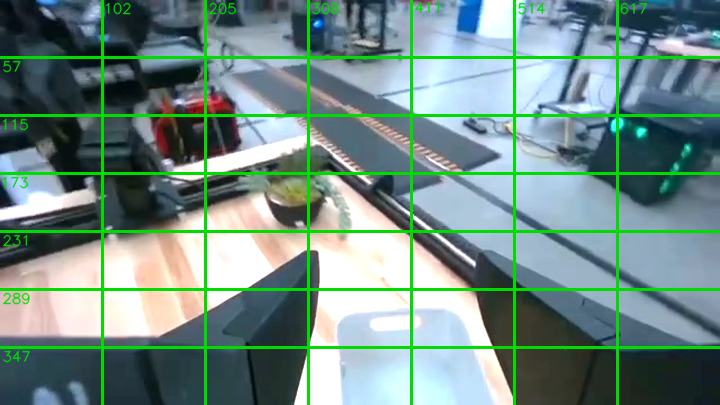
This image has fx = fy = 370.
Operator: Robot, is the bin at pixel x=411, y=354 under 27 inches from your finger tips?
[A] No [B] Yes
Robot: B
